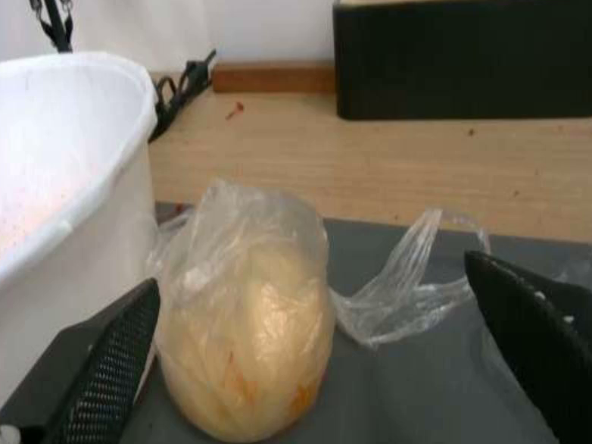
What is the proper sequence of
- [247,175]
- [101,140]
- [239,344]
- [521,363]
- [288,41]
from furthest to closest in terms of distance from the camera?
[288,41] > [247,175] > [101,140] > [239,344] > [521,363]

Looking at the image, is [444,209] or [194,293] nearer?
[194,293]

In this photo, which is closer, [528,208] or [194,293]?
[194,293]

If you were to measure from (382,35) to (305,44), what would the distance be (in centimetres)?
12.5

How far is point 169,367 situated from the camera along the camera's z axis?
0.460ft

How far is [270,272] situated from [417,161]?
0.200 m

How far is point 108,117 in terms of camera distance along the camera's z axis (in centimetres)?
20.4

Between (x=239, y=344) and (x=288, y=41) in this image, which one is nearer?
(x=239, y=344)

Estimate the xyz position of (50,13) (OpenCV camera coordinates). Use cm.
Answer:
(-23.2, -14.8, 33.8)

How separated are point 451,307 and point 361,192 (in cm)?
10.1

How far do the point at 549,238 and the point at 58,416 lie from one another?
253mm

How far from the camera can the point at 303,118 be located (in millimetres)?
376

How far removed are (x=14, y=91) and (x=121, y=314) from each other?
211 mm

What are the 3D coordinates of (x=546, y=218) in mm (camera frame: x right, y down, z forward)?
(157, -1, 237)

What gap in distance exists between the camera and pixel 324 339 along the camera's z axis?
0.147 m

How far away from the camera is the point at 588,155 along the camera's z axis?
0.925 ft

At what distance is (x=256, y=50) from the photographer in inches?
17.20

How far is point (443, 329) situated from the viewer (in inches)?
7.28

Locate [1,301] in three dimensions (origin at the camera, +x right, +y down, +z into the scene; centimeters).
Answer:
(-7.6, 1.5, 8.9)

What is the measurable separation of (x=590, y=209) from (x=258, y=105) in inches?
11.73

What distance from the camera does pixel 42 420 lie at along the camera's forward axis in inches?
2.58

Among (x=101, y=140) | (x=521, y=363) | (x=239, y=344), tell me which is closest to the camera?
(x=521, y=363)

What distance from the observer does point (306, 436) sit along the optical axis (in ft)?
0.503
